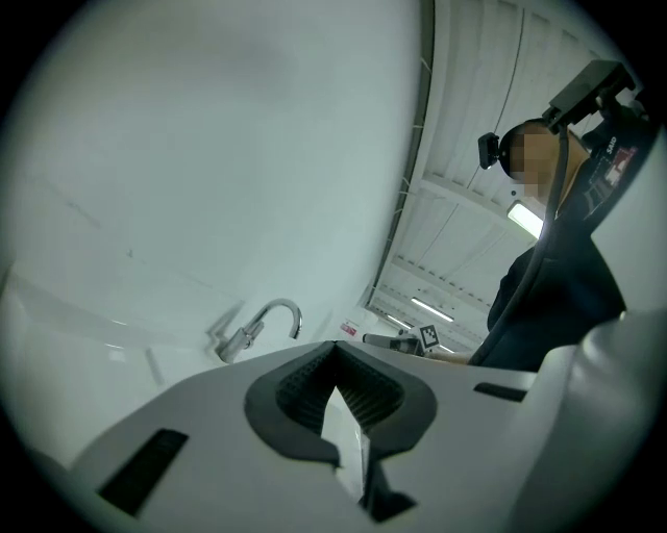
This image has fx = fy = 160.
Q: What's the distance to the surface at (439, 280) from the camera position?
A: 2.9 m
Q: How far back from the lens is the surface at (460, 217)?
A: 1.7 m
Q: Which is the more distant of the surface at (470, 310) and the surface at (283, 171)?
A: The surface at (470, 310)
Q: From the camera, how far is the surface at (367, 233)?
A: 1.4 m
